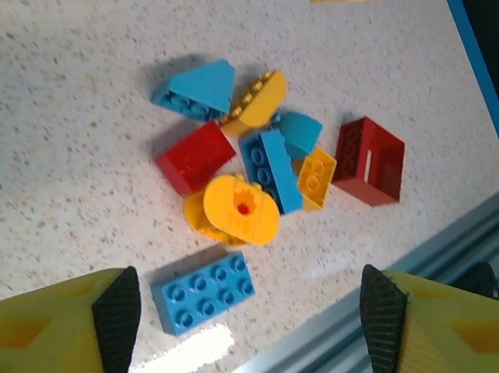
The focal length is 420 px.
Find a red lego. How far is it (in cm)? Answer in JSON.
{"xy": [366, 185], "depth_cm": 36.9}
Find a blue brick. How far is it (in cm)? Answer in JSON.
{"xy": [213, 289], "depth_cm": 27.4}
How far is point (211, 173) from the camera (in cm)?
29.0
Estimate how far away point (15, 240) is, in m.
0.236
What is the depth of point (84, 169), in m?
0.267
